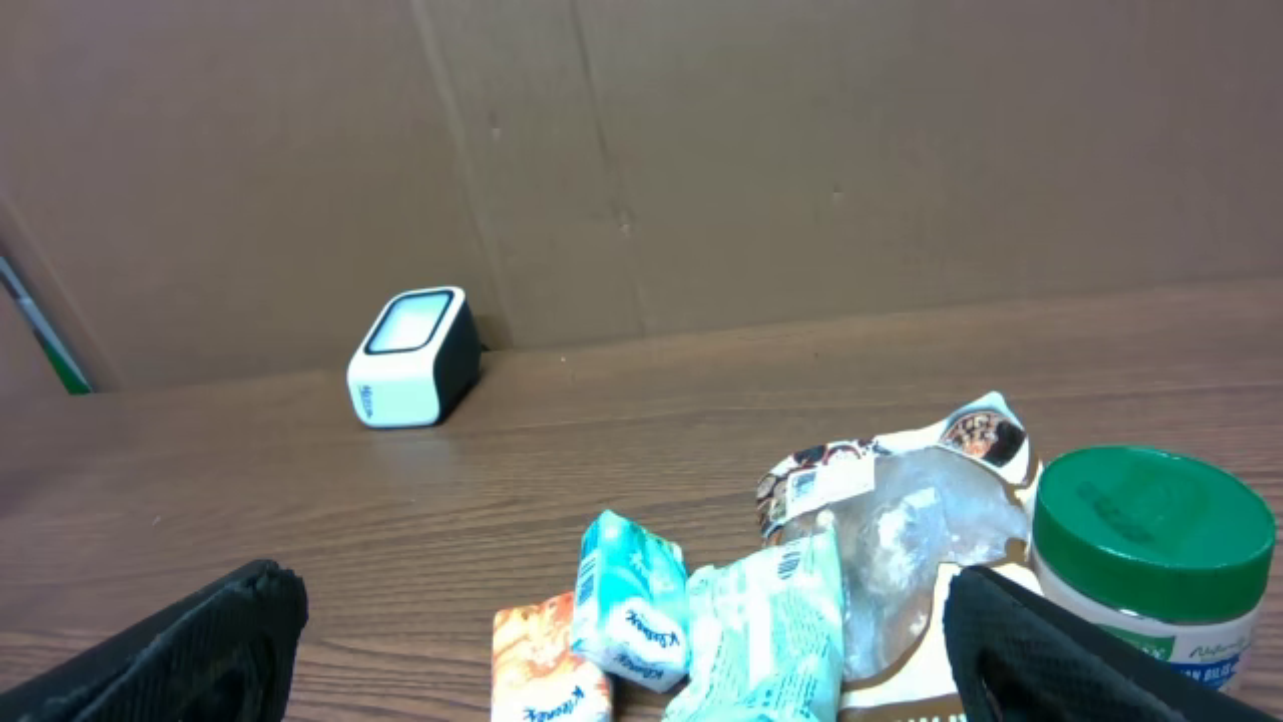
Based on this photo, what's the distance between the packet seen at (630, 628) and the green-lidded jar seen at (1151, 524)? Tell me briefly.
That's roughly 196 mm.
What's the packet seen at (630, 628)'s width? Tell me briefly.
Close to 51 mm.
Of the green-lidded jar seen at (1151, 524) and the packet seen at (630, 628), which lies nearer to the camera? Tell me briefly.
the green-lidded jar
